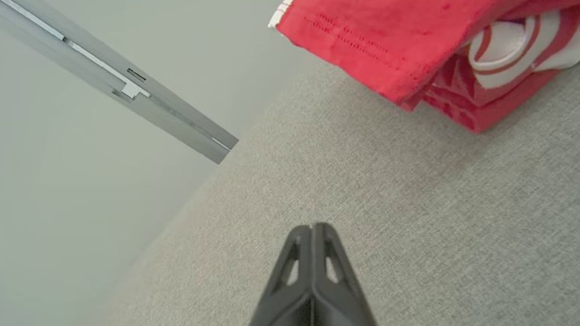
- At what distance from the camera does the spot at pixel (432, 179) appear (cm)? Just the number.
= 19.7
- How far is the spot at pixel (77, 18) from the spot at pixel (432, 179) (cm)? Just the number.
= 69.5
- Going by depth from the camera, is the spot at pixel (18, 19) the nearer one relative to the spot at pixel (371, 219)?
= Nope
- does the spot at pixel (556, 80) sit further than 8 cm away from the lens
= Yep
- Give the 3D distance separating the spot at pixel (556, 80) and the spot at pixel (18, 19). [cm] Just the number.
= 76.8
- Is the spot at pixel (77, 18) farther from the camera than the spot at pixel (386, 270)?
= Yep
